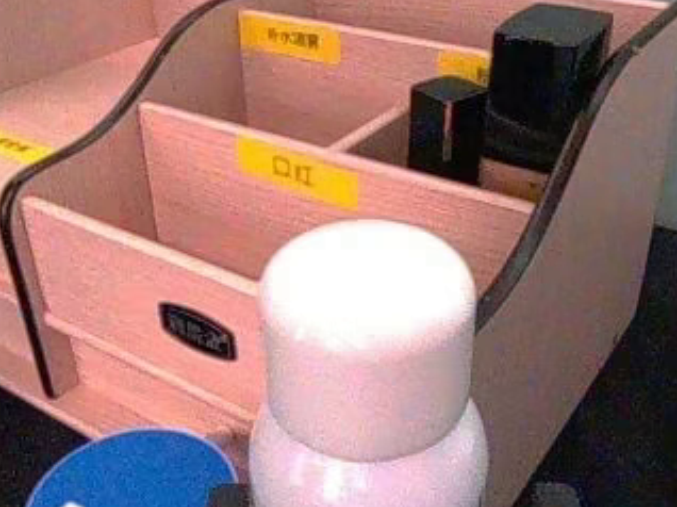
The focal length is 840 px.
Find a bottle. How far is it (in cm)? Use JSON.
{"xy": [369, 461], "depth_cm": 13.5}
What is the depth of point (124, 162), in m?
0.31
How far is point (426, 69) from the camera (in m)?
0.30
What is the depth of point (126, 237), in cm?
25.7
